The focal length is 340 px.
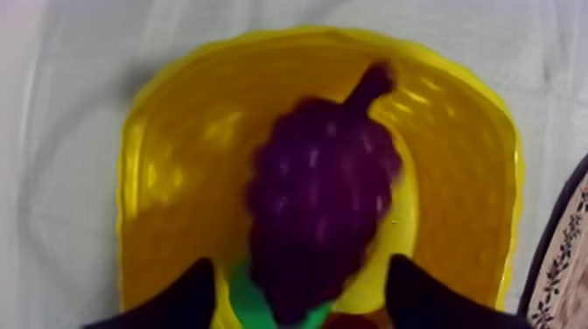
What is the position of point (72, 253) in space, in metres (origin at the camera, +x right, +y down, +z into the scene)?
(-0.231, 0.090, 0.290)

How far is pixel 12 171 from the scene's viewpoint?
0.971ft

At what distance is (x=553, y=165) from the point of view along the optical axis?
23.5 centimetres

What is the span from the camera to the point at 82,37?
28.0cm

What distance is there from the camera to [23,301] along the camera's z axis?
0.302 metres

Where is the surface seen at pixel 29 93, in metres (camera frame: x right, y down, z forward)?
(-0.302, -0.085, 0.292)

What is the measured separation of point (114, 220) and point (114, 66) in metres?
0.145

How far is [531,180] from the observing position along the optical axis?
23.9cm

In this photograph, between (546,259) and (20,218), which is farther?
(20,218)

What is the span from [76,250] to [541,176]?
44.9 cm

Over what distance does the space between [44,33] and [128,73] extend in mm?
152

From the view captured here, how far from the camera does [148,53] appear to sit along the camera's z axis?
10.67 inches

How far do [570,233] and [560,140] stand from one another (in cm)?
8.5

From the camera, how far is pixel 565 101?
0.756 feet

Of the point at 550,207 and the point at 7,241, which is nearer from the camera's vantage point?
the point at 550,207

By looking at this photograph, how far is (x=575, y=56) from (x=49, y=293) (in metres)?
0.613

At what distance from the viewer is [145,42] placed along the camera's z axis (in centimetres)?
27.1

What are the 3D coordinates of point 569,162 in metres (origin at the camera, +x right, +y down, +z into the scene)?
(0.250, -0.005, 0.231)

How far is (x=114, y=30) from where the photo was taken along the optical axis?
275 mm

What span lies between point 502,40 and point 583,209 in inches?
6.77

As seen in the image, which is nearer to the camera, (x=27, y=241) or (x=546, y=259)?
(x=546, y=259)
